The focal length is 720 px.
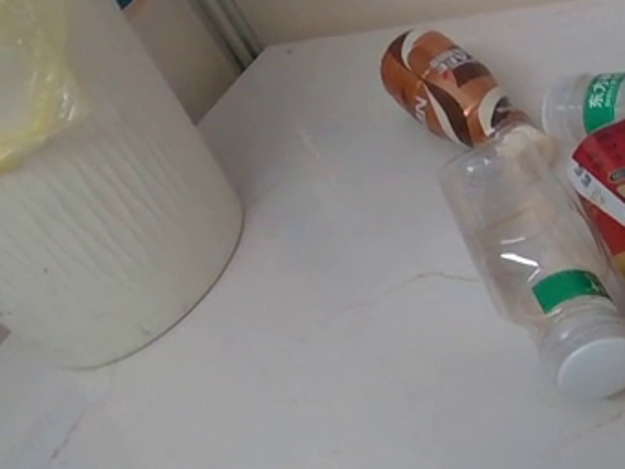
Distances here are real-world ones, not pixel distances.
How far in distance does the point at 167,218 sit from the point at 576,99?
0.280m

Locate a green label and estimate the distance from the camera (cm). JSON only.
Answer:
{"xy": [569, 292], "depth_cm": 33.1}

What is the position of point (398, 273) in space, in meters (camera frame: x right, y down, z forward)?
(0.055, 0.026, 0.469)

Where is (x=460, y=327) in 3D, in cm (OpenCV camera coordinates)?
(8.4, 5.3, 41.1)

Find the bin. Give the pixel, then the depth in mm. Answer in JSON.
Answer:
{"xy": [43, 228], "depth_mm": 464}

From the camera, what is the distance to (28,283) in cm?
48.7

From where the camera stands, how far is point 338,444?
15.42 inches

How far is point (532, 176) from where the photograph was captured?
0.409 metres

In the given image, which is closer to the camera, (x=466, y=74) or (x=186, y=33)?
(x=466, y=74)

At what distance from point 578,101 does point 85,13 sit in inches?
11.96

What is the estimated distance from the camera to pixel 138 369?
0.532 meters

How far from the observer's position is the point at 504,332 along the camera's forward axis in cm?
39.3

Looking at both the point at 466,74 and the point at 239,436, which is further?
the point at 466,74

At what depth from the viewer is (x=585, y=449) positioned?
32.2cm

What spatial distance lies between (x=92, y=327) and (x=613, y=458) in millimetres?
364

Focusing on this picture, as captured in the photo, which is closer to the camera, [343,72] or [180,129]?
[180,129]

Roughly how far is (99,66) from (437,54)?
23.4 centimetres

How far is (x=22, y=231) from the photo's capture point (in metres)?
0.460

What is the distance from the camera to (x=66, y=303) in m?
0.505
